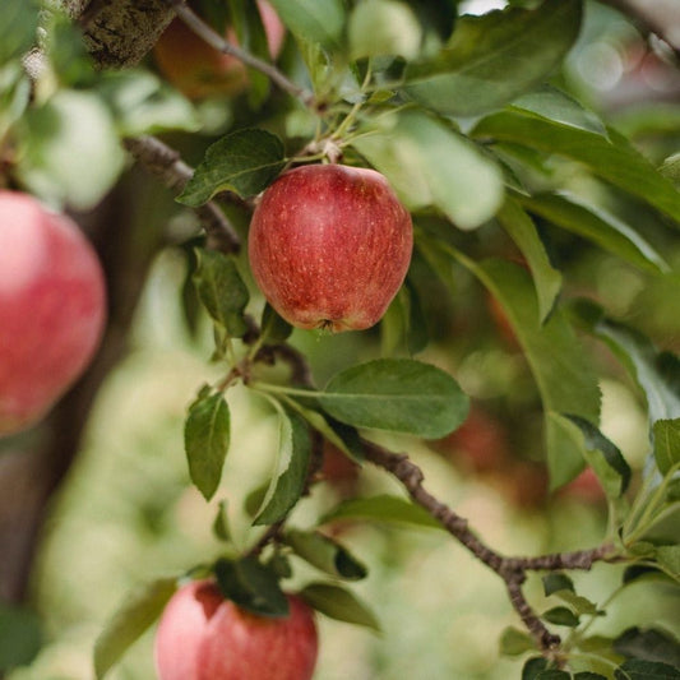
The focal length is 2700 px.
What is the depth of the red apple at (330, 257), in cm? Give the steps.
Edge pixels: (332, 163), (332, 331)
Actual span ≈ 6.9 cm
Span in the image = 331 − 163 = 168 px
Distance = focal length × actual span ÷ span in the image = 2700 × 6.9 ÷ 168 = 110.9 cm
